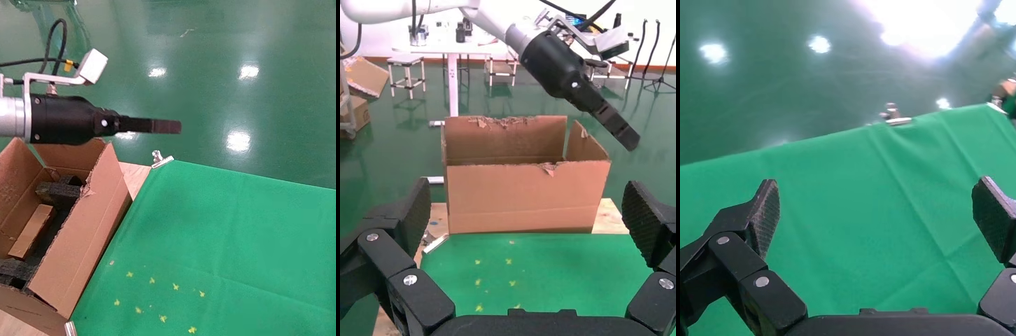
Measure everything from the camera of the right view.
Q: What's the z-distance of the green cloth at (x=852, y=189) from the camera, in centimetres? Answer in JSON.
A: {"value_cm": 62.1}
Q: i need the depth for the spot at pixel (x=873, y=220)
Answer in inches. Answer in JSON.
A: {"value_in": 23.9}
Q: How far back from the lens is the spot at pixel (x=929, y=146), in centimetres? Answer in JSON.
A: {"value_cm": 81.3}
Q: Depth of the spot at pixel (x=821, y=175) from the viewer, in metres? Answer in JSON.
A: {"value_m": 0.600}
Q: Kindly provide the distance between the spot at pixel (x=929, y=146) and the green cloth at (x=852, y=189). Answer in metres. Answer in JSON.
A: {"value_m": 0.301}
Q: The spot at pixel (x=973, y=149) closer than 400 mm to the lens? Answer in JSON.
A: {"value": false}
